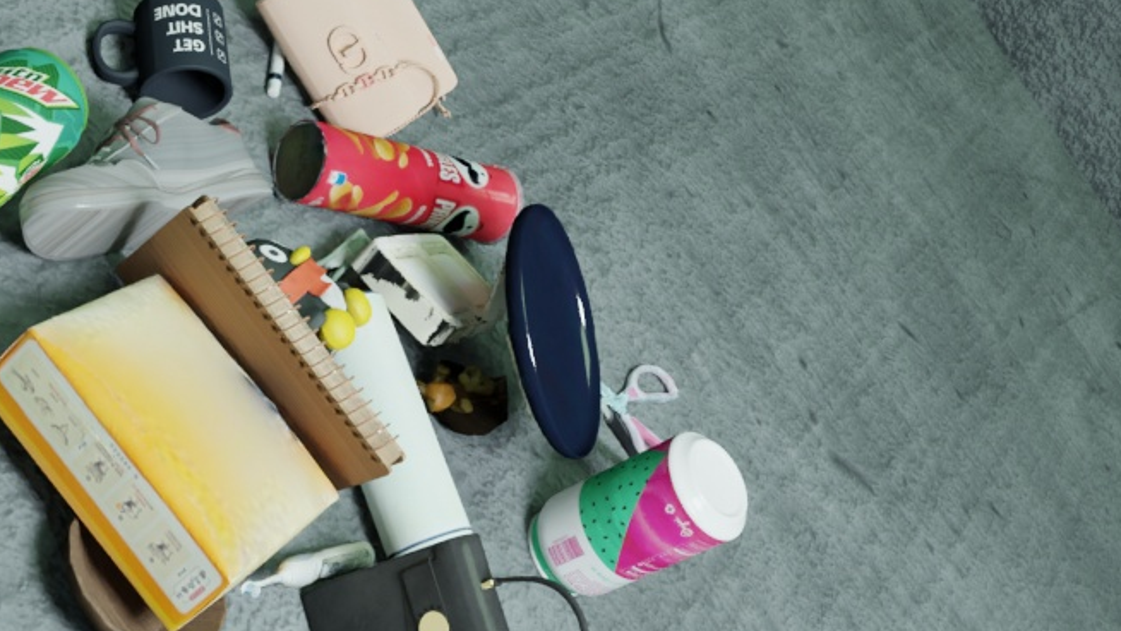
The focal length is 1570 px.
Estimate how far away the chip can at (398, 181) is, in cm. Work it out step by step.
Edge pixels: (273, 152), (517, 216)
Physical span across the line of sight ≈ 21.2 cm
Span in the image = √((517 - 273)² + (216 - 152)²) = 252 px
Distance = focal length × physical span / span in the image = 1570 × 21.2 / 252 = 132.1 cm
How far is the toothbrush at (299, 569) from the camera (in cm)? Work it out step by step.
Edge pixels: (239, 590), (372, 546)
Physical span across the line of sight ≈ 9.3 cm
Span in the image = √((372 - 239)² + (590 - 546)²) = 140 px
Distance = focal length × physical span / span in the image = 1570 × 9.3 / 140 = 104.3 cm
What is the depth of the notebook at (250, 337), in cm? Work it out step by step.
Edge pixels: (153, 234), (390, 471)
Physical span across the line of sight ≈ 22.2 cm
Span in the image = √((390 - 153)² + (471 - 234)²) = 335 px
Distance = focal length × physical span / span in the image = 1570 × 22.2 / 335 = 104.0 cm
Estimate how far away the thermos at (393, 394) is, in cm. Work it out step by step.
Edge pixels: (352, 291), (447, 540)
Physical span across the line of sight ≈ 19.8 cm
Span in the image = √((447 - 352)² + (540 - 291)²) = 267 px
Distance = focal length × physical span / span in the image = 1570 × 19.8 / 267 = 116.4 cm
